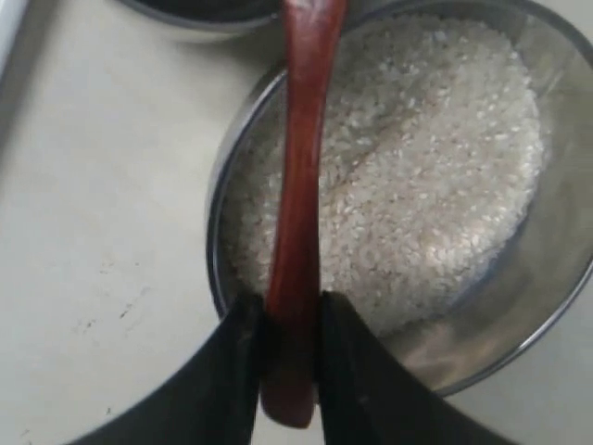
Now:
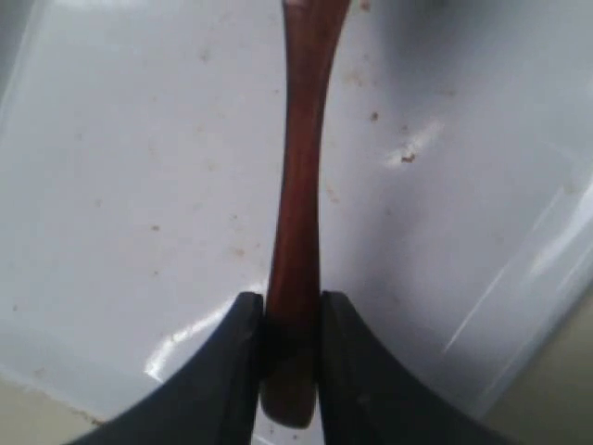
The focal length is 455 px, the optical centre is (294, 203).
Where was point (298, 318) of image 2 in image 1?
moved
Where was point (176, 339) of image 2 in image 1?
out of view
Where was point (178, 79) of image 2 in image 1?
out of view
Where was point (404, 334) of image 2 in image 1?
out of view
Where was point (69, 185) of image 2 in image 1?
out of view
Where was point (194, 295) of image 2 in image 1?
out of view
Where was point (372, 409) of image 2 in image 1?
on the gripper
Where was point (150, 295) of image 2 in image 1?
out of view
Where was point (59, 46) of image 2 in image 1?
out of view
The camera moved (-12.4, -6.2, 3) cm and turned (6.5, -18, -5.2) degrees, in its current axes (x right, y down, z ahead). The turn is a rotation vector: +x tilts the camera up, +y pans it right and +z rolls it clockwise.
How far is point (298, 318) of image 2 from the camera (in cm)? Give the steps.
In image 1: it moved, so can't triangulate
Depth by eye: about 10.4 cm
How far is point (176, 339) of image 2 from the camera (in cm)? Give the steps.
In image 1: out of view, so can't triangulate
Depth by eye: about 16.3 cm
